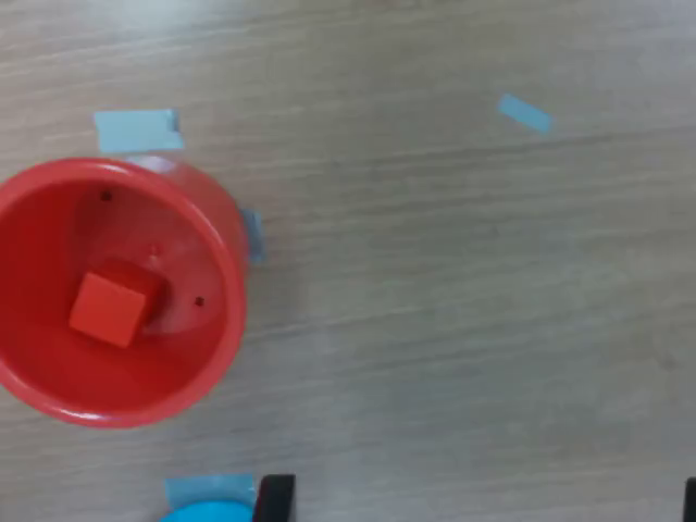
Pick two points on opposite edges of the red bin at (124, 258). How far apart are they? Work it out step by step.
Real size ~ 9.3 cm
Edge pixels: (123, 161), (123, 426)
Size in pixels = 426 - 161 = 265 px
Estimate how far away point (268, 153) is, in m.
0.281
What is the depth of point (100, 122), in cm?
27.7
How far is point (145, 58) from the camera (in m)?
0.270
